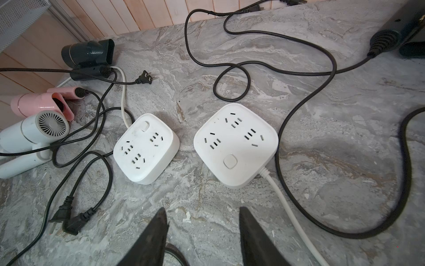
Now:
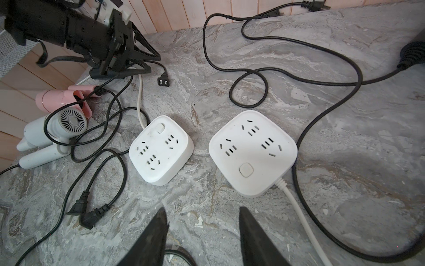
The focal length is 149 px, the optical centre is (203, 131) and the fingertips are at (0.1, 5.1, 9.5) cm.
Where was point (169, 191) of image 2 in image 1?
[157, 189]
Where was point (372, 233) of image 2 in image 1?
[349, 212]
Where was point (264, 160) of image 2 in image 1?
[247, 151]
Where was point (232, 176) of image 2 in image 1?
[217, 168]
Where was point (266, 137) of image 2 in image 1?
[248, 129]
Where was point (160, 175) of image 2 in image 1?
[146, 173]
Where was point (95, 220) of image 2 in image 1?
[80, 225]
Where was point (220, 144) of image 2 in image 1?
[205, 138]
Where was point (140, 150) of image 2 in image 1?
[125, 150]
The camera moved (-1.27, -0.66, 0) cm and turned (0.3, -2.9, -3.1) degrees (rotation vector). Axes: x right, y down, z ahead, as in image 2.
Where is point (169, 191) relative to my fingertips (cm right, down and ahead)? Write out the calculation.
Match in image 1: (157, 189)
Lens distortion: small
Corrected for the turn = (157, 189) rotated by (-0.3, 2.9, 3.1) degrees = (162, 187)
Disparity in x = 162 - 169 = -7 px, too small to triangulate
Depth by eye: about 24.5 cm
Right of the camera: about -5.6 cm
Down from the camera: about 9.2 cm
From the fingertips = (right, down, depth) - fingertips = (-5.6, 9.2, 24.5) - (0.1, 5.1, 9.5) = (-5.7, 4.1, 15.0) cm
Between the fingers? no
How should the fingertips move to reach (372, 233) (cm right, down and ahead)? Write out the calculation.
Match in image 1: (349, 212)
Lens distortion: small
Corrected for the turn = (349, 212) rotated by (-0.3, 2.9, 3.1) degrees = (360, 226)
Disparity in x = 360 - 372 = -12 px
Pixels from centre = 360 - 203 = 157 px
Depth = (focal length * move right - pixels from centre * move ahead) / disparity = (149 * (-1.27) - 157 * 0) / (-12) = (-189.23 - 0) / (-12) = -189.23 / (-12) = 15.8 cm
Right of the camera: about 18.0 cm
Down from the camera: about 10.1 cm
From the fingertips = (right, down, depth) - fingertips = (18.0, 10.1, 15.8) - (0.1, 5.1, 9.5) = (17.9, 5.0, 6.3) cm
Between the fingers? no
